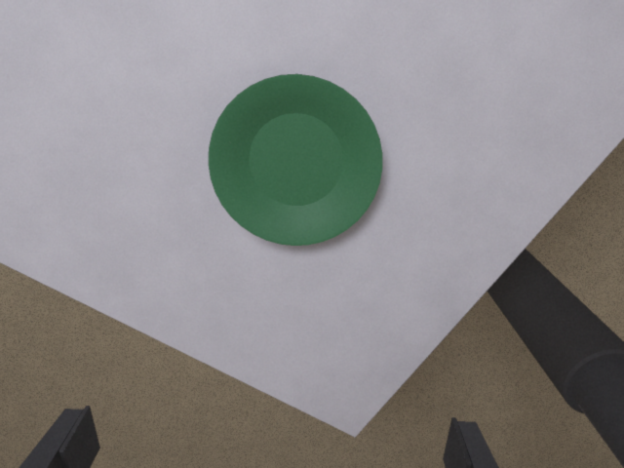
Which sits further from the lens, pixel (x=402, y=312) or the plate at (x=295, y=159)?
pixel (x=402, y=312)

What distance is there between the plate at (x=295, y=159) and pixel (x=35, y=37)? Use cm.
23.7

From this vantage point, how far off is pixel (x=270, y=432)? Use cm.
146.5

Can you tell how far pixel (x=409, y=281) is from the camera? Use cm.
46.5

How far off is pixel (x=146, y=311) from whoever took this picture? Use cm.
47.9

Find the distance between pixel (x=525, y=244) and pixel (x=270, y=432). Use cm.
124.2

